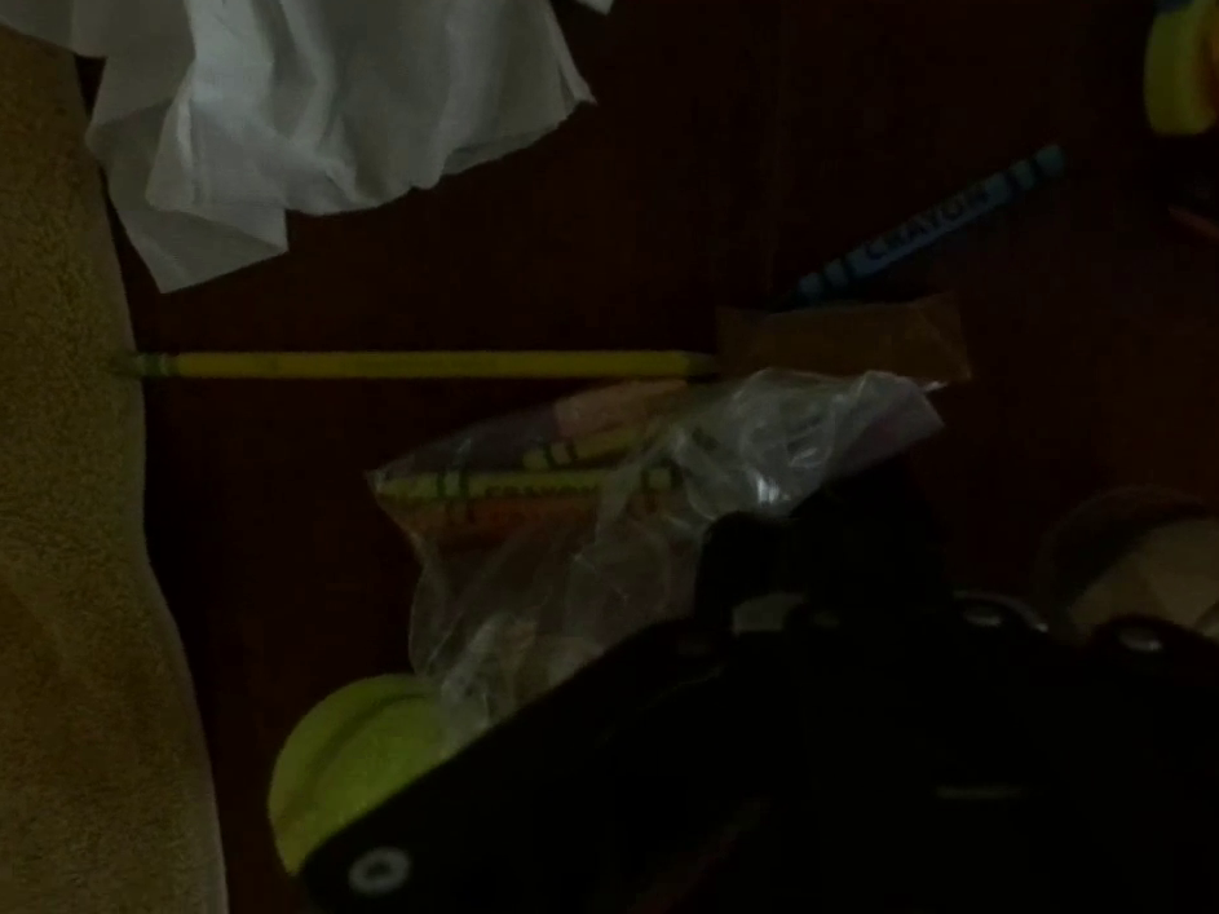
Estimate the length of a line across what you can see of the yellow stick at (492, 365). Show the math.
Real size ≈ 16.4 cm
Opposite edges: (132, 365), (712, 365)
Size in pixels = 712 - 132 = 580 px
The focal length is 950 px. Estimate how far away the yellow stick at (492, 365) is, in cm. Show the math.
Distance from the camera = focal length * real size / size in pixels = 950 * 16.4 / 580 = 26.9 cm
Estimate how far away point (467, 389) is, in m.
0.27
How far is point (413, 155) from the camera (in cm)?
24.1
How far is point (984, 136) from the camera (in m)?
0.24
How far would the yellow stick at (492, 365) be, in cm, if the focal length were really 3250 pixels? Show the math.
Distance from the camera = focal length * real size / size in pixels = 3250 * 16.4 / 580 = 91.9 cm
